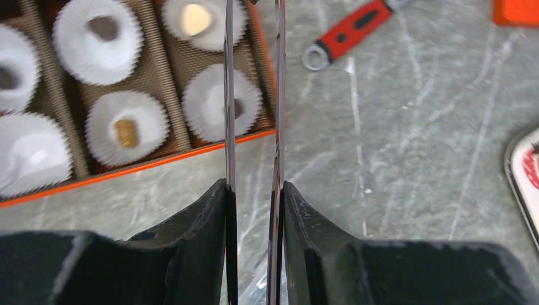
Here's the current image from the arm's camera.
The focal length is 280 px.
how far forward must the claw go to be level with the red-handled wrench
Use m. Digits only.
0.244
whats the distance gripper tips -> the chocolate at (x=103, y=27)
Use m. Digits only.
0.270
The red-handled wrench sideways from the fingers: how far (m)?
0.099 right
